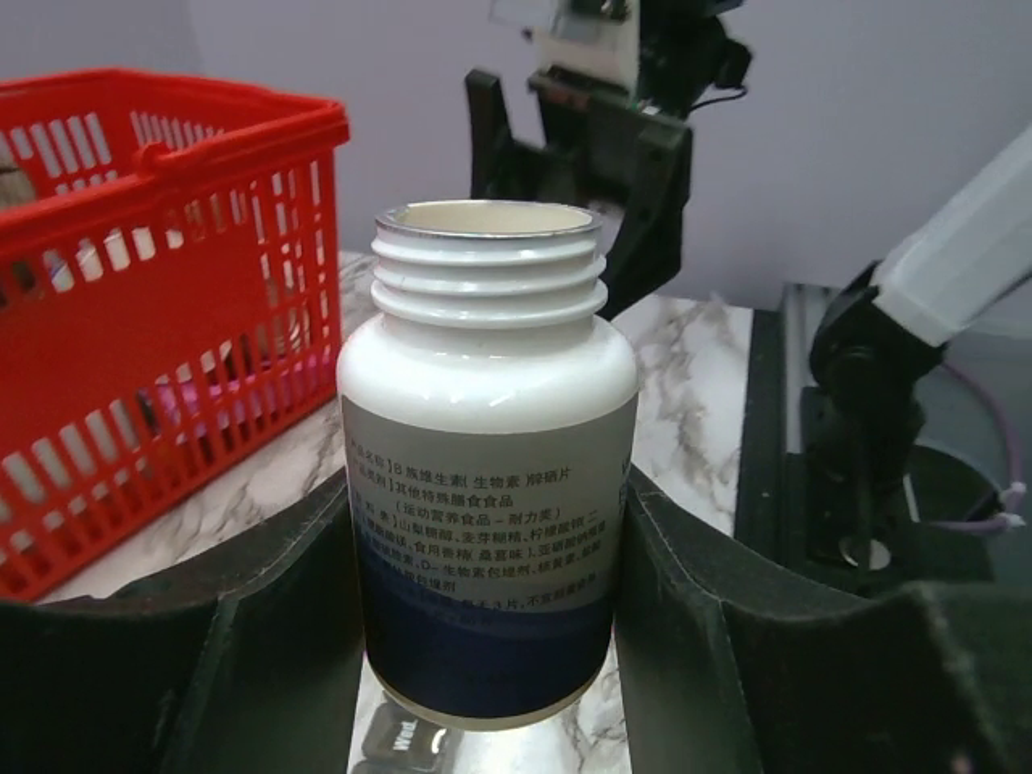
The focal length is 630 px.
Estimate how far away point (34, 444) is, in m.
0.35
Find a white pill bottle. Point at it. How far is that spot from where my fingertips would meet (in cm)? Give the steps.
Where the fingertips would meet: pixel (493, 474), depth ≈ 14.9 cm
White pill bottle: pixel (489, 391), depth ≈ 8.6 cm
Ahead = object depth - fingertip depth = 8.6 - 14.9 = -6.3 cm
Right of the fingertips ≈ 0.2 cm
Down from the fingertips ≈ -1.9 cm
Straight-line distance = sqrt(ahead^2 + right^2 + down^2) = sqrt((-6.3)^2 + 0.2^2 + (-1.9)^2) = 6.6 cm
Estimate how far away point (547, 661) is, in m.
0.10
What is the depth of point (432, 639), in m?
0.10
